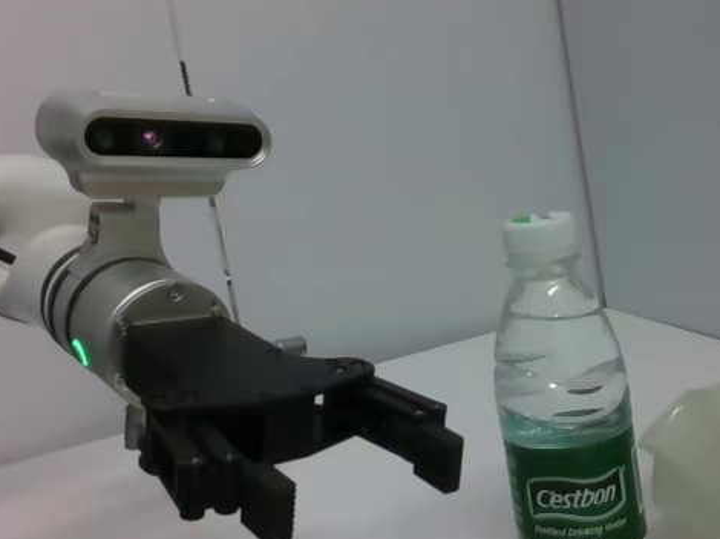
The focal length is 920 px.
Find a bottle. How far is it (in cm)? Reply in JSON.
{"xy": [562, 389], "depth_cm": 39.2}
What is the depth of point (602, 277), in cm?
91.4
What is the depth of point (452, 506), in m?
0.542
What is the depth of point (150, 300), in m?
0.402
